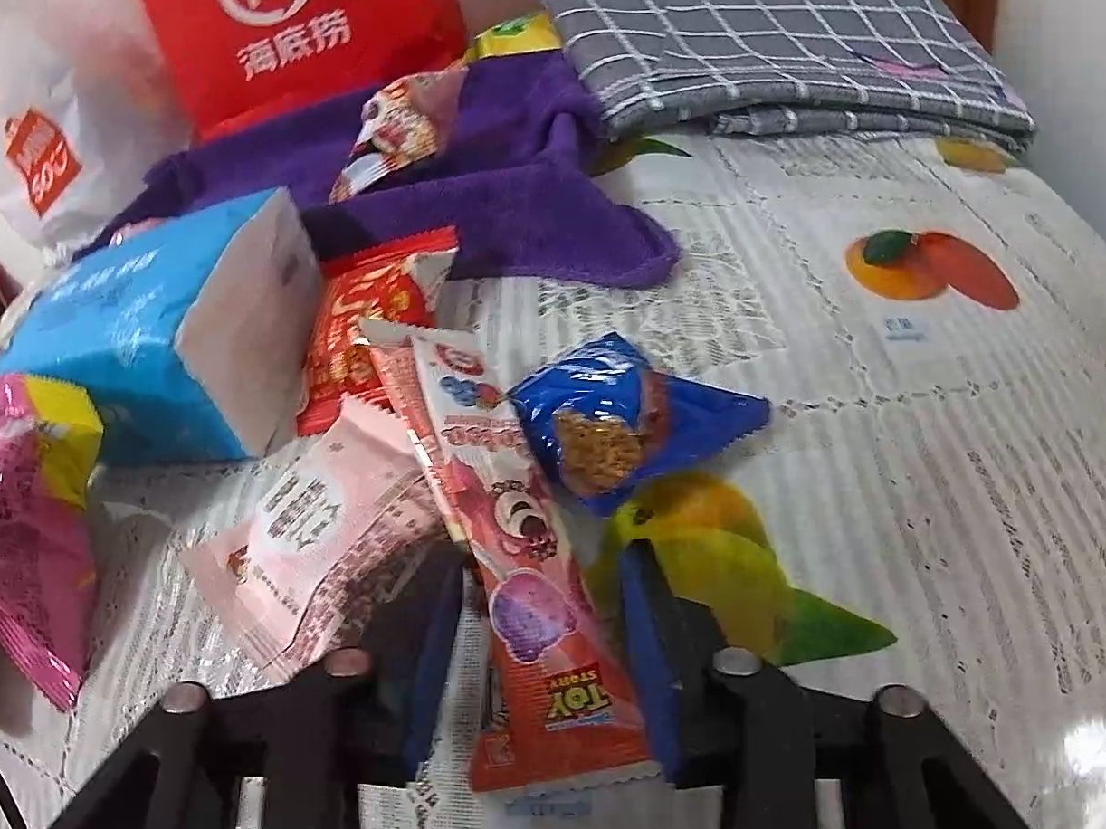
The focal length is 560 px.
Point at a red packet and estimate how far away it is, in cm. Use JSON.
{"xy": [396, 279], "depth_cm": 17.6}
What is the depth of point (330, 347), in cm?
16.9
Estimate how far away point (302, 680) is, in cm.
7.2
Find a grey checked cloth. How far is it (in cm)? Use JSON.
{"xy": [758, 33], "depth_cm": 29.1}
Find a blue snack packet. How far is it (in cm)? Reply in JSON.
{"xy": [603, 422], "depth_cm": 13.0}
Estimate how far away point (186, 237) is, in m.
0.163
